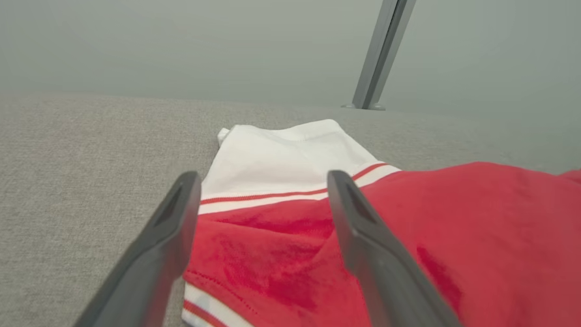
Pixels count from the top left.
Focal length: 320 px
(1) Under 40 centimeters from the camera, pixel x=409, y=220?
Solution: yes
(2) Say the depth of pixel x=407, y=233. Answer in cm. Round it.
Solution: 17 centimeters
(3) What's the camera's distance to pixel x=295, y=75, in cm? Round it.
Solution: 64 centimeters
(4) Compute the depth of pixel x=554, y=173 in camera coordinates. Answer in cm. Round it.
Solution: 32 centimeters
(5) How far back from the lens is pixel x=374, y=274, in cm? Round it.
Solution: 7 centimeters
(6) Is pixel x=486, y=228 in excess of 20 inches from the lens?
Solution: no
